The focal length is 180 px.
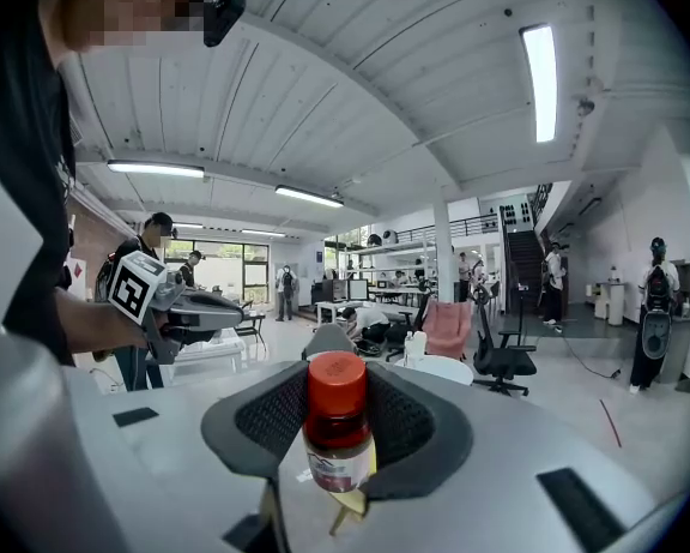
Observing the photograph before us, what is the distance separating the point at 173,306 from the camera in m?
0.197

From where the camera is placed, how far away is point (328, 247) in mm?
5576

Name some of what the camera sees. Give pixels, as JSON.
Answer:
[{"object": "small bottle", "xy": [339, 437]}]

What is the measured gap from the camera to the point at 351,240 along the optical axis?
18.823ft

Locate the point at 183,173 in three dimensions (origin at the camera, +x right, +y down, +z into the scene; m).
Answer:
(-1.968, -1.275, 1.583)

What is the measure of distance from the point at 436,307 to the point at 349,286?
175.9 cm

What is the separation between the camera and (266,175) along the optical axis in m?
2.483

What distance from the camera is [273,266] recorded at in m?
5.412

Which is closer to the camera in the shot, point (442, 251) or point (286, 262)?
point (442, 251)

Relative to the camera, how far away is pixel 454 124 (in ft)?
4.895

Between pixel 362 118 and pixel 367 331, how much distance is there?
300.1cm

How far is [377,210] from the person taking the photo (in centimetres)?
421.8

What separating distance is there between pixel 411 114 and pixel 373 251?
2.687 m

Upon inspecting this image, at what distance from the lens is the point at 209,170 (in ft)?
6.308

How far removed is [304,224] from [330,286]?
7.661ft

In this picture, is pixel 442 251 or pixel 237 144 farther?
pixel 442 251

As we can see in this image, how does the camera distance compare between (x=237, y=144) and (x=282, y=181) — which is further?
(x=282, y=181)

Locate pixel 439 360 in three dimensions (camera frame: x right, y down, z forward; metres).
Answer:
(0.676, 0.599, 1.159)
